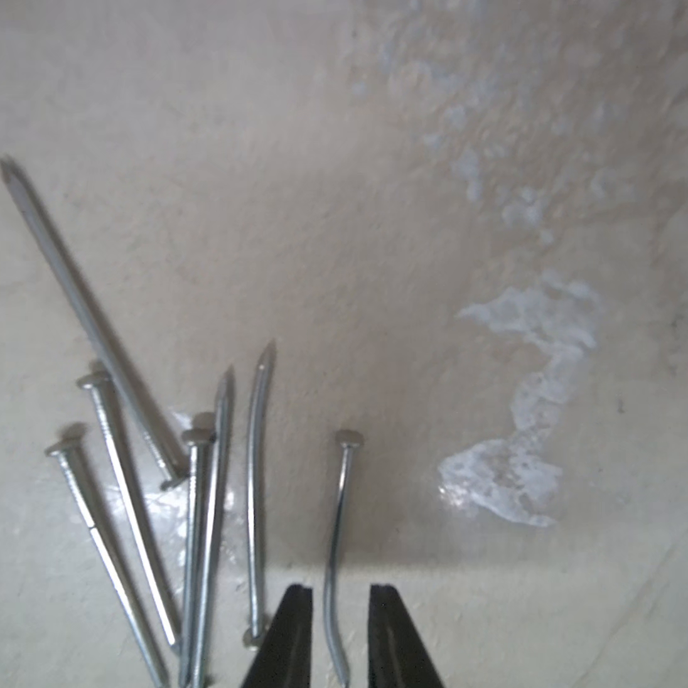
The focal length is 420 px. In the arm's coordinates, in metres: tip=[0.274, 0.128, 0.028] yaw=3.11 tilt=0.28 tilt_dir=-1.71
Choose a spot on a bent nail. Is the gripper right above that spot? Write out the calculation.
Bent nail: pixel (343, 509)
Spot straight below the gripper: (340, 561)
Gap right in the picture ≈ 0.001 m
Gap up in the picture ≈ 0.015 m
Picture right, in the arm's axes = (cos(yaw), sin(yaw)) = (cos(3.11), sin(3.11)) = (-1.000, 0.032)
Picture up, in the arm's axes = (-sin(yaw), cos(yaw)) = (-0.032, -1.000)
Move = gap right × picture right + gap up × picture up = 0.001 × (-1.000, 0.032) + 0.015 × (-0.032, -1.000) = (-0.001, -0.015) m
Goal = tip + move = (0.274, 0.128) + (-0.001, -0.015) = (0.273, 0.113) m
Distance to move = √((-0.001)² + (-0.015)²) = 0.015 m
Lined up (within 0.02 m)? 0.015 < 0.02, so yes
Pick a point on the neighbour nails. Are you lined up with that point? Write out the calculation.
Neighbour nails: pixel (209, 543)
Spot straight below the gripper: (340, 561)
Gap right in the picture ≈ -0.034 m
Gap up in the picture ≈ 0.006 m
Picture right, in the arm's axes = (cos(yaw), sin(yaw)) = (cos(3.11), sin(3.11)) = (-1.000, 0.032)
Picture up, in the arm's axes = (-sin(yaw), cos(yaw)) = (-0.032, -1.000)
Move = gap right × picture right + gap up × picture up = -0.034 × (-1.000, 0.032) + 0.006 × (-0.032, -1.000) = (0.034, -0.007) m
Goal = tip + move = (0.274, 0.128) + (0.034, -0.007) = (0.308, 0.121) m
Distance to move = √(0.034² + (-0.007)²) = 0.035 m
Lined up (within 0.02 m)? 0.035 ≥ 0.02, so no
